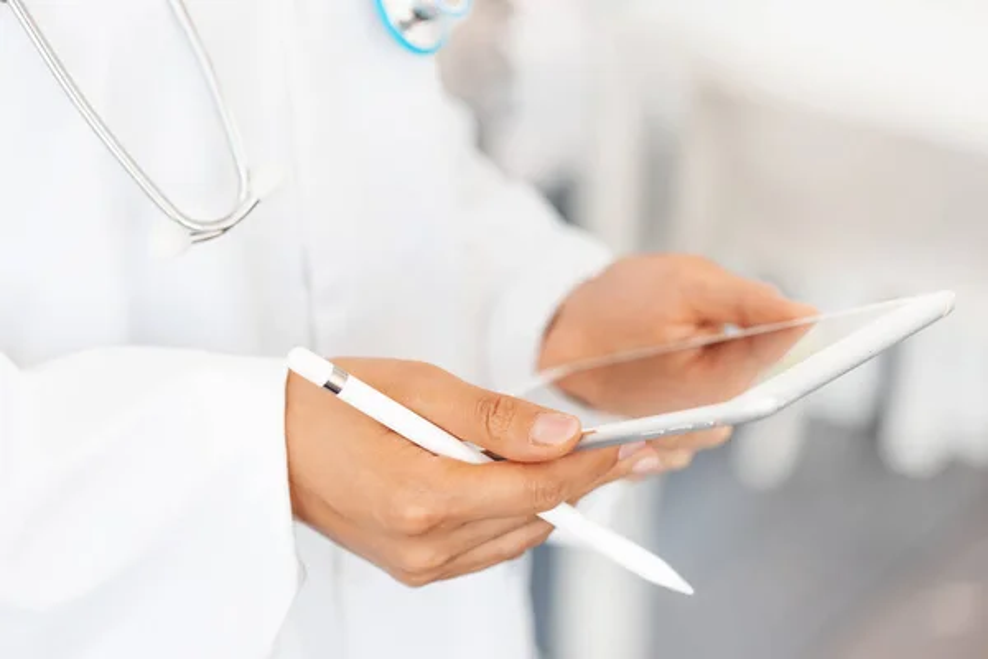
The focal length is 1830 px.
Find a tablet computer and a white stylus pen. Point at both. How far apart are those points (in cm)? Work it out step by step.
Tablet computer: at (743, 368), depth ≈ 69.4 cm
White stylus pen: at (476, 457), depth ≈ 66.3 cm
Offset in the image plane ≈ 10.6 cm
Depth offset = 69.4 - 66.3 = 3.1 cm
Total distance = sqrt(offset in the image plane^2 + depth offset^2) = sqrt(10.6^2 + 3.1^2) = 11.0 cm
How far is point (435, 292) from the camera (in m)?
0.85
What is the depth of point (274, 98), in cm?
75.9
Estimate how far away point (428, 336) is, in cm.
85.7
